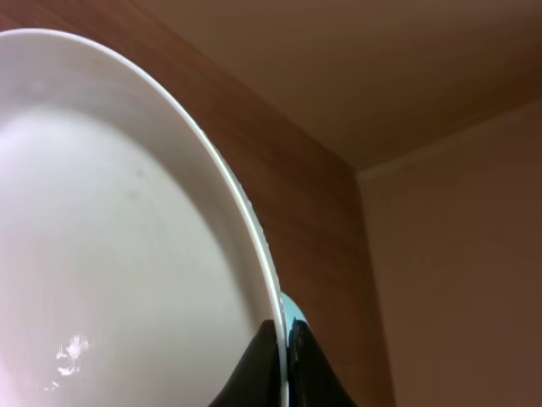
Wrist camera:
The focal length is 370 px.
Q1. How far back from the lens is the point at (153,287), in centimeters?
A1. 12.7 centimeters

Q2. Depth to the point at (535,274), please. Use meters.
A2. 0.596 meters

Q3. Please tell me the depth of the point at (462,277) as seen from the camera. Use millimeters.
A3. 666 millimeters

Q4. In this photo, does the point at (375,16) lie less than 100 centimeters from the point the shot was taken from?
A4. yes

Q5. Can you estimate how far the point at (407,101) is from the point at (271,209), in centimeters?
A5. 33.7 centimeters

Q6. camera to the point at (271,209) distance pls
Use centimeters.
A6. 56.2 centimeters

